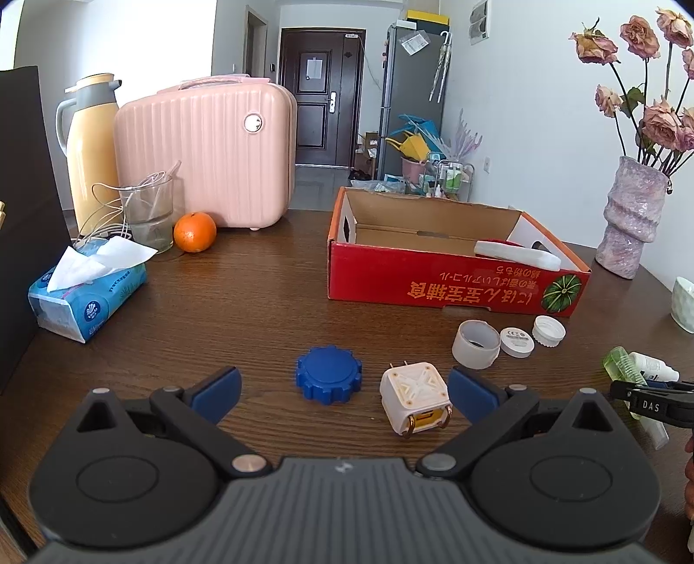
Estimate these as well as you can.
- pixel (434, 315) vs pixel (178, 470) nearer: Pixel (178, 470).
- distance from camera to the table located at (243, 313): 330 millimeters.
- pixel (492, 307) camera depth: 355 millimeters.
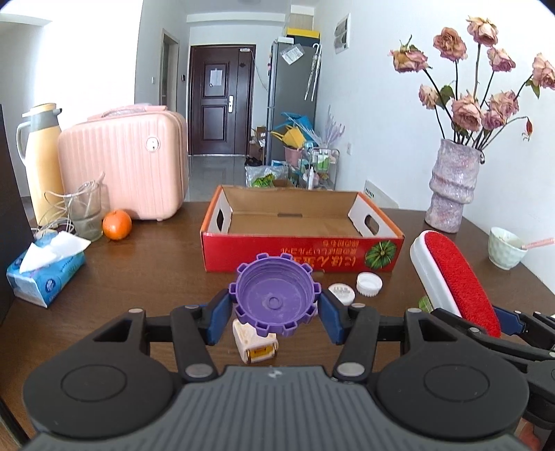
- pixel (186, 354) vs the purple cap located at (273, 298) nearer: Pixel (186, 354).
- distance from camera to pixel (247, 22): 3422 millimeters.
- pixel (156, 325) camera depth: 90 millimeters.
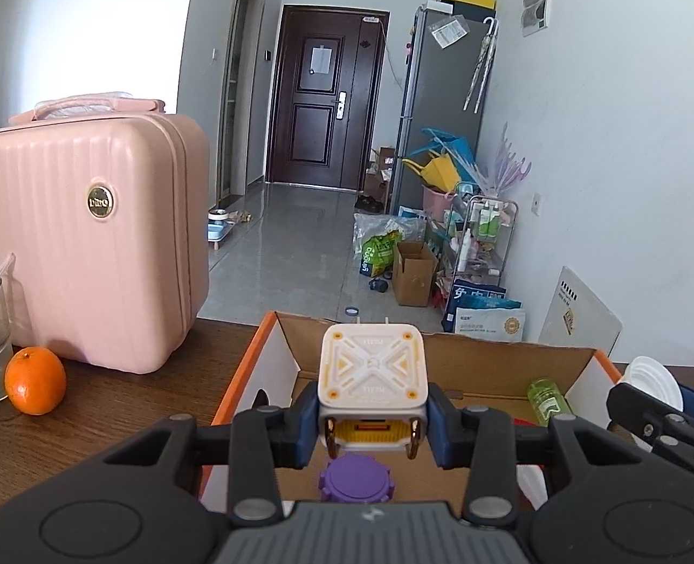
- the pink suitcase located at (85, 230) vs the open cardboard box located at (289, 342) nearer: The pink suitcase.
- distance from camera to the orange located at (34, 379): 262 millimeters.
- pixel (439, 89) camera depth: 2515 millimeters.
